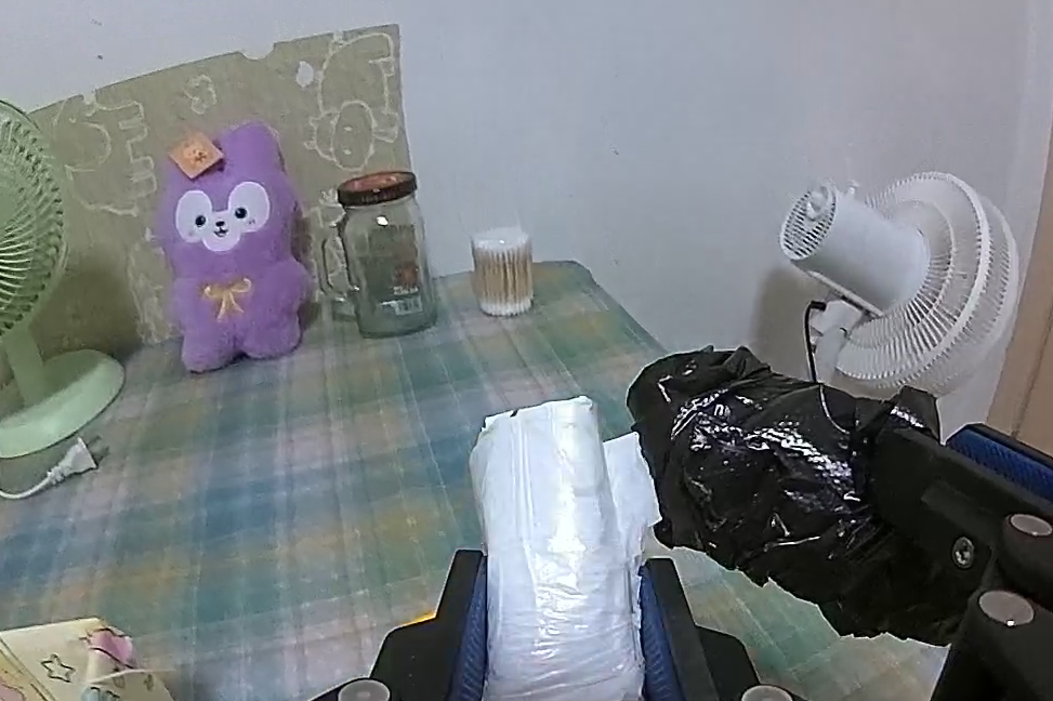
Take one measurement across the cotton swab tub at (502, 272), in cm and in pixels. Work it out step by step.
Real span ≈ 8.2 cm
Edge pixels: (501, 228), (506, 316)
Span in the image = sqrt((506 - 501)^2 + (316 - 228)^2) = 88 px
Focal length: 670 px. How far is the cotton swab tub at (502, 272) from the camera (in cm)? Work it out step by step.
Distance = focal length * real span / span in the image = 670 * 8.2 / 88 = 62.4 cm
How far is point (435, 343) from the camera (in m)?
0.58
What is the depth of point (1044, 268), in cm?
93.9
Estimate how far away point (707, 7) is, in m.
0.64
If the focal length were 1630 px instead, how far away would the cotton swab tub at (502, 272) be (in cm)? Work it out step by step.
Distance = focal length * real span / span in the image = 1630 * 8.2 / 88 = 151.9 cm
